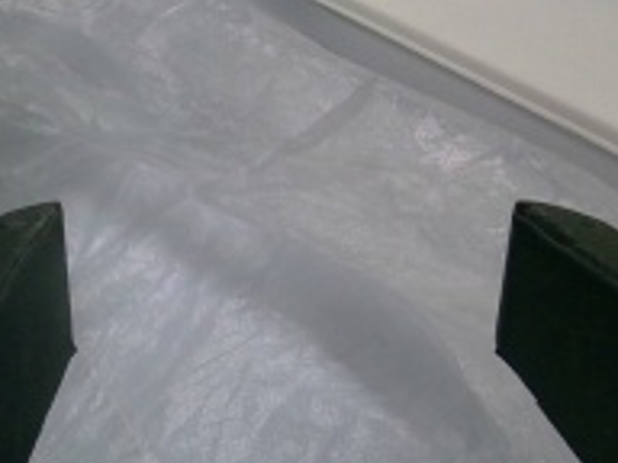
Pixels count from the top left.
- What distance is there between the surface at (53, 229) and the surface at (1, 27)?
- 13.6 cm
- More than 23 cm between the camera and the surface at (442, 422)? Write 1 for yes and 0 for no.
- 0
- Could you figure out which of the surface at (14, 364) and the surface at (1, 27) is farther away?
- The surface at (1, 27)
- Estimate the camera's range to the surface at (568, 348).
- 8.9 cm
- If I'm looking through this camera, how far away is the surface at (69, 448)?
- 18.3 cm
